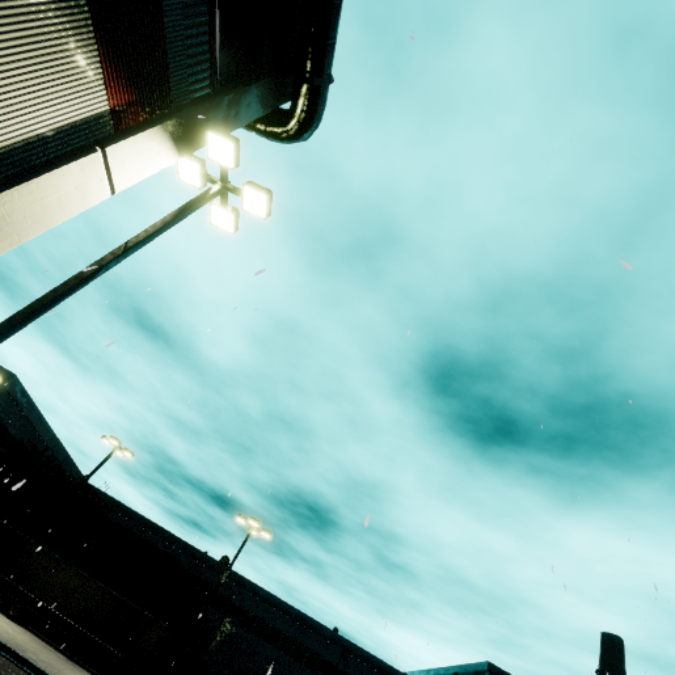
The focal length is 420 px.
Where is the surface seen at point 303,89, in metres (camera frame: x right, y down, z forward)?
(-0.88, -6.66, 10.92)

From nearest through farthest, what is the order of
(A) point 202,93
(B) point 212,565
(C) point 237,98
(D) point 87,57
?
(D) point 87,57 → (A) point 202,93 → (C) point 237,98 → (B) point 212,565

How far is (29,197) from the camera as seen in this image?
648 cm

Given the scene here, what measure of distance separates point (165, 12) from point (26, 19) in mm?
2545

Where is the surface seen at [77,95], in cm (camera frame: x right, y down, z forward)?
(-404, -382, 656)

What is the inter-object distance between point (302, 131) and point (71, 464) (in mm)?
46383

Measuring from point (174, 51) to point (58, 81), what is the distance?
249cm

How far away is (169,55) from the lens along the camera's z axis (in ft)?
25.3

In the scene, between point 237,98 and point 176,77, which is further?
point 237,98

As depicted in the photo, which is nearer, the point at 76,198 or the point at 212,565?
the point at 76,198

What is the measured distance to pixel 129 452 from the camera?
94.8 feet

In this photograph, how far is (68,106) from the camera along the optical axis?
6.53 metres

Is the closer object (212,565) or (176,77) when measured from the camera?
(176,77)

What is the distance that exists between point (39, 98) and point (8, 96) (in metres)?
0.44

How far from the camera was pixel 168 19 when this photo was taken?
7302 mm

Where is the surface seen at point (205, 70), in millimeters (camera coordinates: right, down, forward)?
(-2763, -5663, 8675)

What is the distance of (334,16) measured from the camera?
972cm

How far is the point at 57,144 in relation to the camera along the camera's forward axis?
6670 mm

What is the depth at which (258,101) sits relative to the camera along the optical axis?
10.6 m

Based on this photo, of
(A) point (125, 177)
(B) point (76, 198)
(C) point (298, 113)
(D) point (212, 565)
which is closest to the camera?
(B) point (76, 198)

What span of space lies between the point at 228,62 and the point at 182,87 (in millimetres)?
1715

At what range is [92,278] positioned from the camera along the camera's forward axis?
7.36m

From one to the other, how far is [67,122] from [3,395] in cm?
3466
